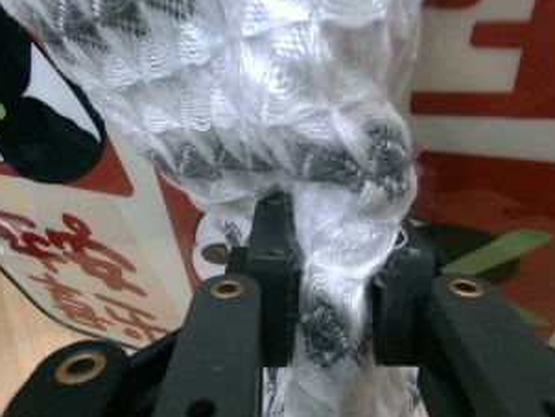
Camera distance of the spot at [133, 59]?
3.0 in.
Point to the bunched cloth.
[270, 102]
